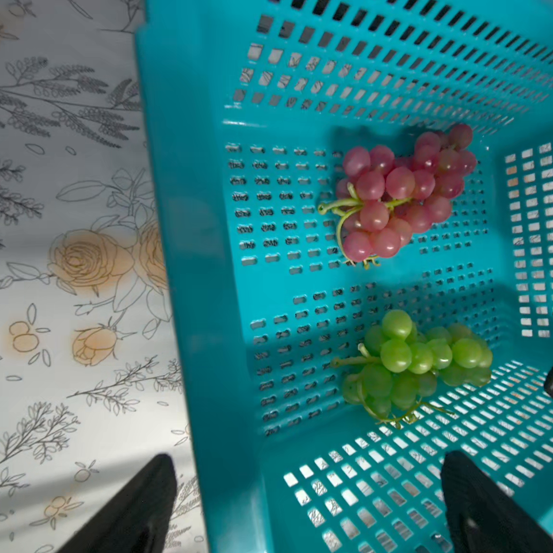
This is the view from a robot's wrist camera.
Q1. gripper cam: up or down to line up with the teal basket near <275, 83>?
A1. Up.

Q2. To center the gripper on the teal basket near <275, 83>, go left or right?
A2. Left.

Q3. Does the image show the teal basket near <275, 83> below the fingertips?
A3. No.

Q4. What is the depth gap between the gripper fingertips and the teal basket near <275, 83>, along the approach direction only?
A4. 13.8 cm.

